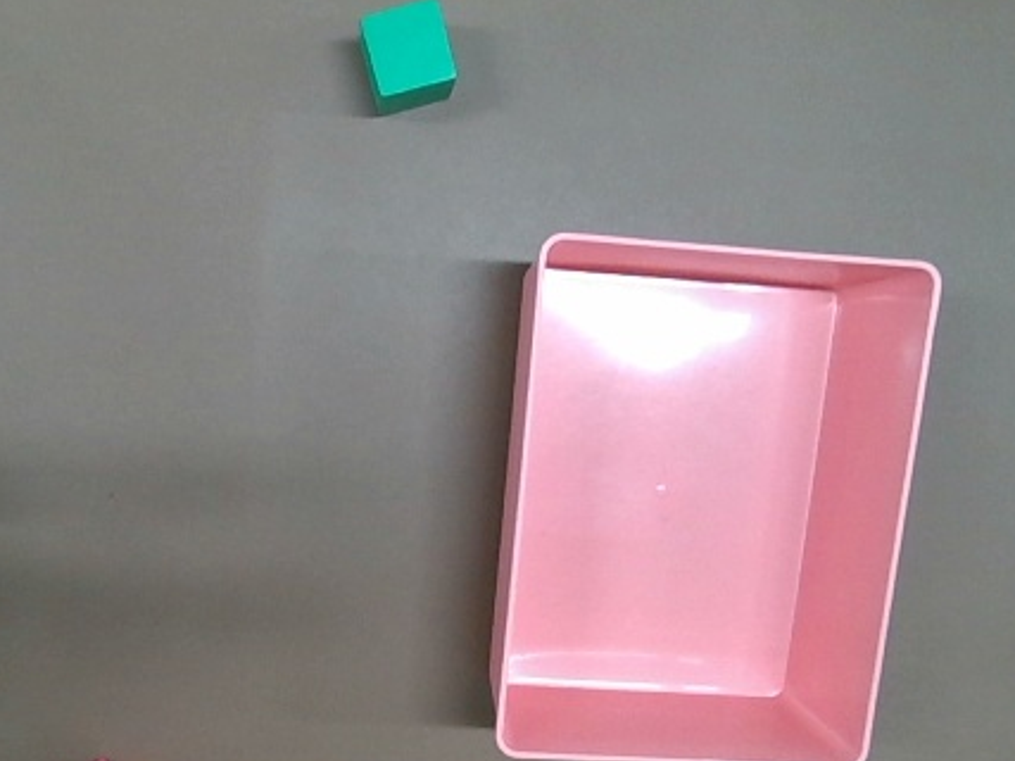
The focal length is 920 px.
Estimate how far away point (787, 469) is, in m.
0.66
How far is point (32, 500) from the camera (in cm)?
64.3
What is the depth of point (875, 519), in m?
0.60
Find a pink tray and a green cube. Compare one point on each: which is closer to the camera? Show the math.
Pink tray: at (714, 412), depth ~ 64.9 cm
Green cube: at (407, 53), depth ~ 55.5 cm
Compare the depths: 55.5 < 64.9
Closer to the camera: green cube
